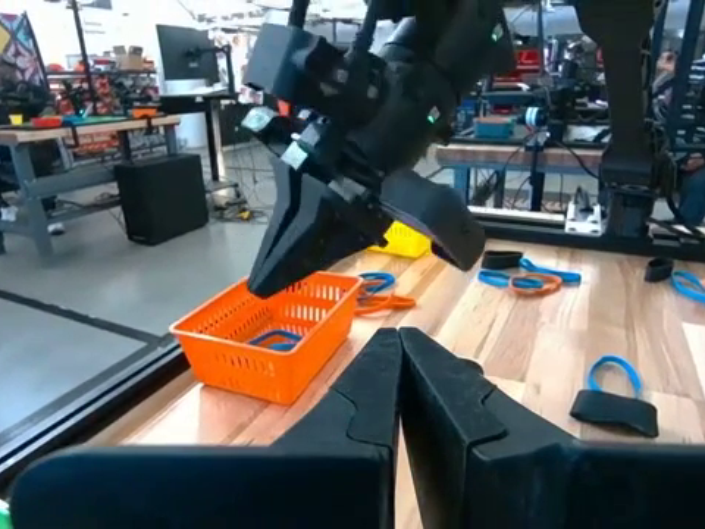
Query: Of the spot at pixel x=347, y=131 and the spot at pixel x=84, y=299, which is a longer way from the camera?
Result: The spot at pixel x=84, y=299, by depth.
Query: From the camera's point of view, is the spot at pixel x=124, y=40 more than 2 meters away? (yes/no)
Result: Yes.
Query: what is distance of the spot at pixel x=172, y=50 to the camera
Result: Its depth is about 3.83 meters.
Query: Depth-wise, which is further back, the spot at pixel x=30, y=131 or the spot at pixel x=281, y=431?
Result: The spot at pixel x=30, y=131, I'd say.
Query: The spot at pixel x=504, y=244 — depth?
Result: Around 0.71 meters.
Query: Say how far the spot at pixel x=347, y=131 is from the spot at pixel x=84, y=299.
Result: About 2.82 meters.
